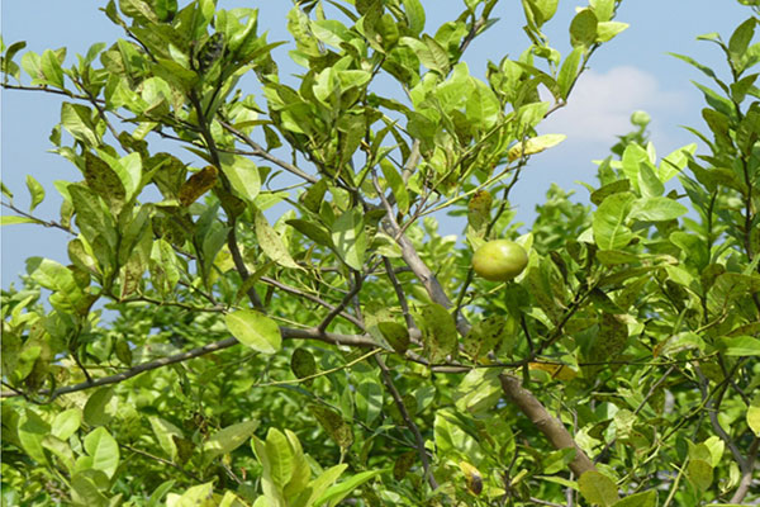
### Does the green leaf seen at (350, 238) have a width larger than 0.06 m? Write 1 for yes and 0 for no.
0

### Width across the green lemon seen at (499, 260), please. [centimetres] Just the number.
5.6

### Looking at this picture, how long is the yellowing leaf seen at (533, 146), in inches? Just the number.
2.9

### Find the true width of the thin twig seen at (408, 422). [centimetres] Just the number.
0.9

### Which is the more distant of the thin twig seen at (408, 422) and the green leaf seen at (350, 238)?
thin twig

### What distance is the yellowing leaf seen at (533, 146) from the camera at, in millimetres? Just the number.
1523

